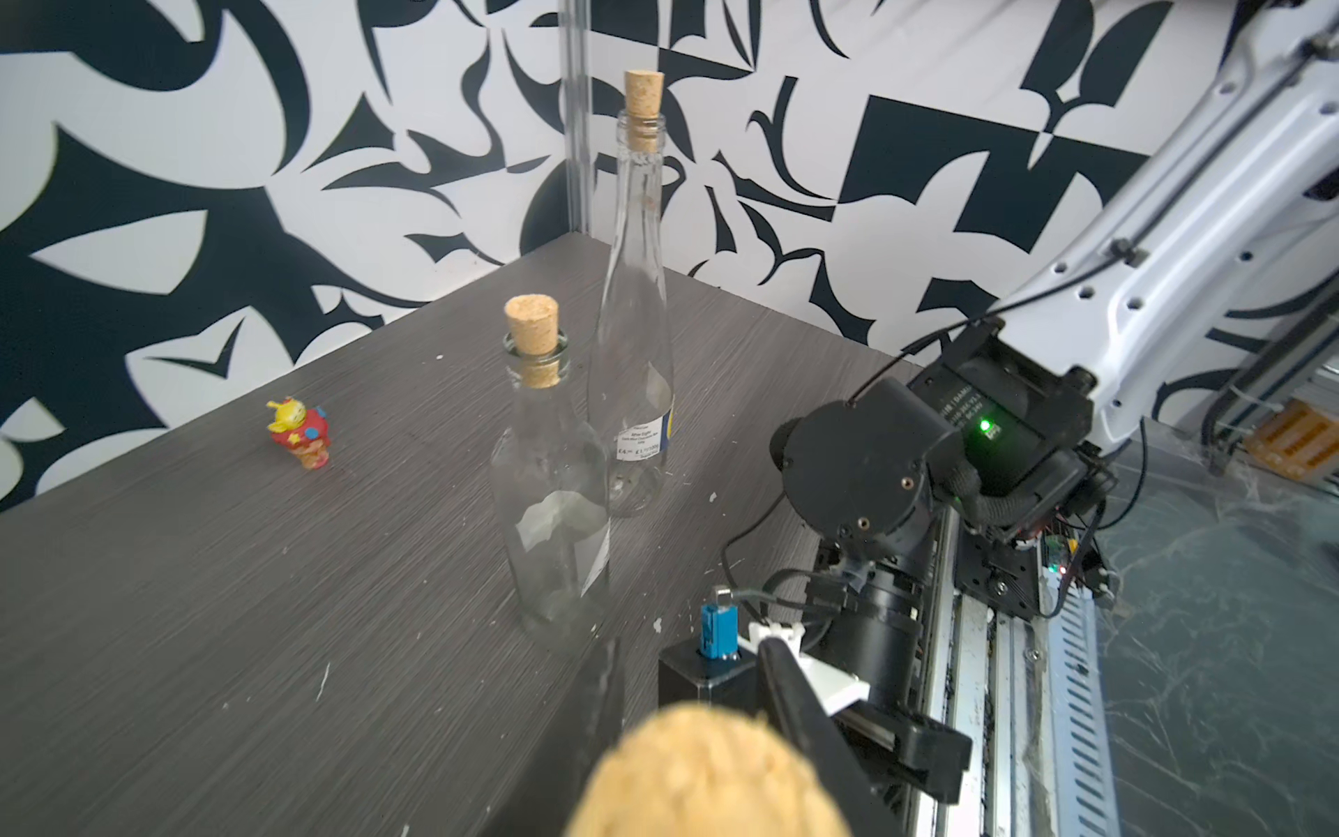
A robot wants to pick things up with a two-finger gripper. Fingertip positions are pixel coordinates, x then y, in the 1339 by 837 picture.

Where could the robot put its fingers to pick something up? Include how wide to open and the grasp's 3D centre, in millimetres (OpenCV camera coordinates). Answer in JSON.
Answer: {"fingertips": [[262, 465], [340, 402]], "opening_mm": 82, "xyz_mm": [-350, 26, 432]}

